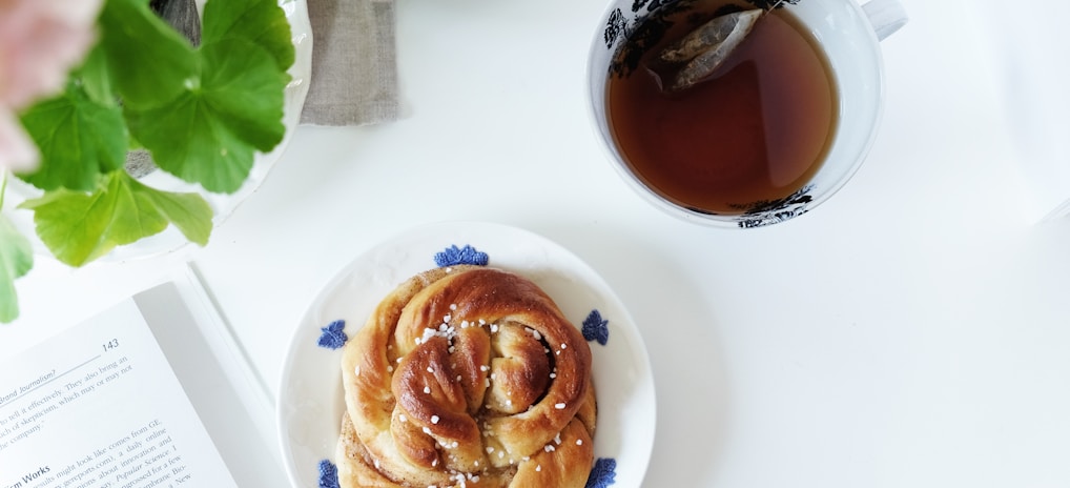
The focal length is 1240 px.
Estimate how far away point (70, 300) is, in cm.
66.1
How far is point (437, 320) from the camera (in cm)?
61.1
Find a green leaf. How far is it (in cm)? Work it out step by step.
Pixel: (114, 219)
Endpoints: (37, 225), (210, 209)
Size in the image = √((210 - 37)² + (225 - 209)²) = 174 px
Real size ≈ 6.8 cm
Distance = focal length × real size / size in the image = 1240 × 6.8 / 174 = 48.5 cm
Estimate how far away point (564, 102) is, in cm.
67.1
